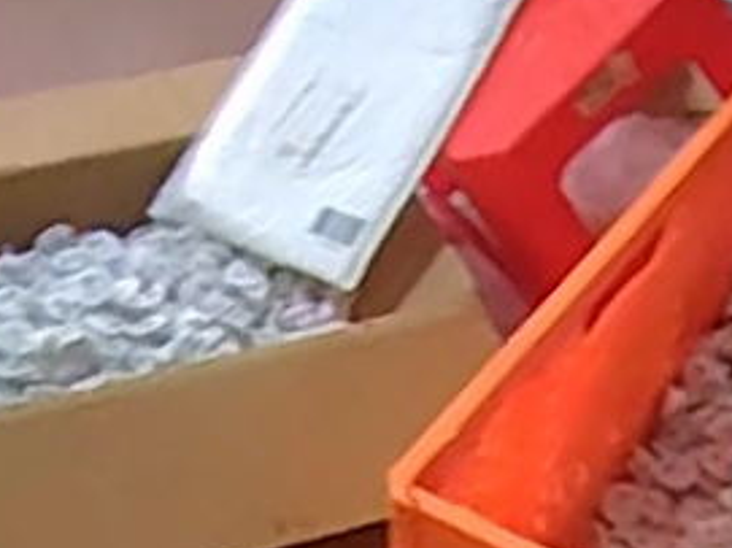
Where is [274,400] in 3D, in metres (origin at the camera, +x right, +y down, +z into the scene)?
(-0.067, 0.093, 1.147)

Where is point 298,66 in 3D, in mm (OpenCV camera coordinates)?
(-55, -170, 1286)

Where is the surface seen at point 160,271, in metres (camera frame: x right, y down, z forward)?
(-0.164, -0.002, 1.257)

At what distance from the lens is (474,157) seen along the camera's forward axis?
4.011 feet

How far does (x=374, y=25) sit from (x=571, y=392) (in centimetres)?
36.9

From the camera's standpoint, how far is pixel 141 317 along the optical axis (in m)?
1.23

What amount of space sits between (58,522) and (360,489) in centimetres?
21.8

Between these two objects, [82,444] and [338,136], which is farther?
[338,136]

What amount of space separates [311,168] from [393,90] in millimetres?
89

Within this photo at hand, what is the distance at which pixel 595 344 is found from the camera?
1.06 m

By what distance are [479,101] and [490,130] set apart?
25 mm

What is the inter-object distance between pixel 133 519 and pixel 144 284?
0.21 metres

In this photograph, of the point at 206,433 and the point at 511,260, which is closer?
the point at 206,433

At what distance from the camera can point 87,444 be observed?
3.702ft

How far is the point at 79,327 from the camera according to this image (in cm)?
120.1

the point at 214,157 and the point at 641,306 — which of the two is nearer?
the point at 641,306

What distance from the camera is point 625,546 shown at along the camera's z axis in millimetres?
1169

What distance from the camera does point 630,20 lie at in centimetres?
119.0

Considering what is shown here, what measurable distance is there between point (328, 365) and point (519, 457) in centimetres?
18.7

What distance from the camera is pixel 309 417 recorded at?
3.735 ft

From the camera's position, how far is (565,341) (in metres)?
1.01
